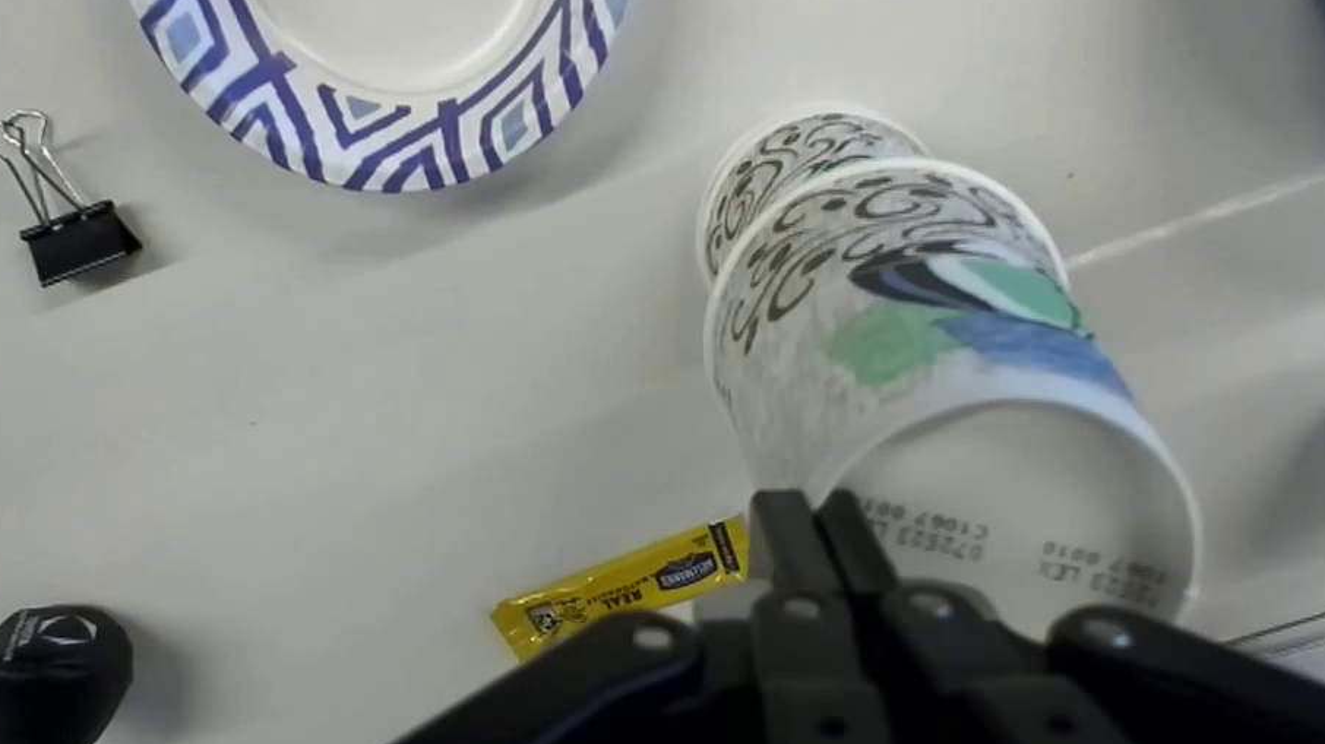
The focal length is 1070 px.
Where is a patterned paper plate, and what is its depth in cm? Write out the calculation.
Location: (379, 31)
Edges: (152, 45), (610, 45)
Size in the image = 610 − 152 = 458 px
Physical size ≈ 13.6 cm
Distance from the camera = focal length × physical size ÷ size in the image = 1070 × 13.6 ÷ 458 = 31.8 cm
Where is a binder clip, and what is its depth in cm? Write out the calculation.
Location: (79, 238)
Edges: (19, 111), (93, 268)
Size in the image = √((93 − 19)² + (268 − 111)²) = 174 px
Physical size ≈ 5.6 cm
Distance from the camera = focal length × physical size ÷ size in the image = 1070 × 5.6 ÷ 174 = 34.4 cm
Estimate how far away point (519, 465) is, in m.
0.420
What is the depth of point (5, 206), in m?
0.372
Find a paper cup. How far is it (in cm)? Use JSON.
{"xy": [911, 374], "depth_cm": 17.3}
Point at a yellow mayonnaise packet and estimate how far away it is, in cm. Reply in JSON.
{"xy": [691, 560], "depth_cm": 43.5}
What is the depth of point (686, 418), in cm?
41.5
